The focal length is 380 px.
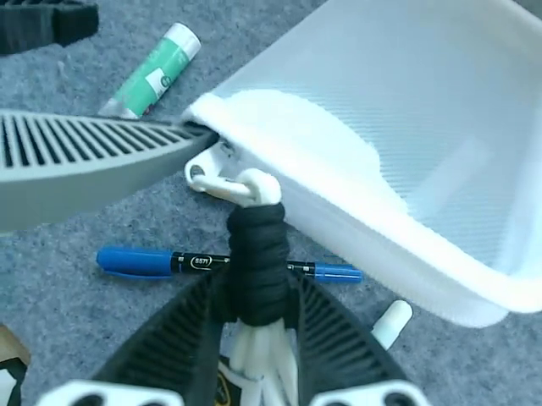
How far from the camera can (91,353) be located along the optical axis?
0.20m

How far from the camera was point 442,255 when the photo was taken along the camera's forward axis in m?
0.11

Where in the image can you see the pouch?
(399, 128)

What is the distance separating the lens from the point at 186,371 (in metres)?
0.08

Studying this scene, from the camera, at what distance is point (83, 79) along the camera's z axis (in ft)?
0.79

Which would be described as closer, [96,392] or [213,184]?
[96,392]

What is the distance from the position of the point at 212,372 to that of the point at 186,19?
0.753 feet

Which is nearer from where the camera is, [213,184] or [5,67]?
[213,184]

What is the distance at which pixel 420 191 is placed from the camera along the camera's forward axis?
200 mm

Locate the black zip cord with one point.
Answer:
(257, 245)

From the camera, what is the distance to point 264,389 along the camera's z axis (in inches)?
4.40

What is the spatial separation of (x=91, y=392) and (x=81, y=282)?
15.6 cm

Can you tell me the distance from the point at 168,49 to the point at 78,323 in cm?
16.1

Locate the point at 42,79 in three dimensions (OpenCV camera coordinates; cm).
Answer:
(-14.9, -7.7, 24.0)

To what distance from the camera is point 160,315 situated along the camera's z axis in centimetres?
9.8

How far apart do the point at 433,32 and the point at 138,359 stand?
9.59 inches

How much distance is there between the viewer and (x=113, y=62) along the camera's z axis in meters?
0.24

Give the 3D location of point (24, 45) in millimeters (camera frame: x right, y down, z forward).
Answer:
(-87, -54, 129)
